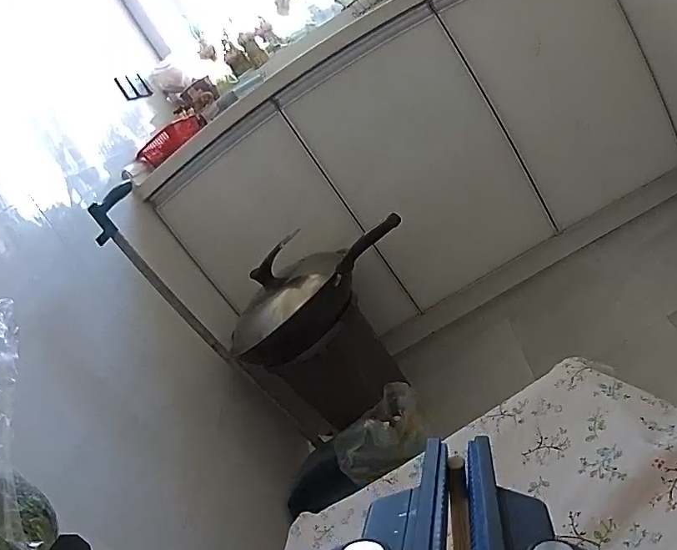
depth reading for pixel (652,61) - 97 cm
camera range to pixel (314,373) - 107 cm
pixel (419,310) camera range - 132 cm
camera distance difference pixel (120,87) vs pixel (607,106) - 33 cm
sensor-to-pixel (602,277) distance - 109 cm
depth to pixel (501,143) - 113 cm
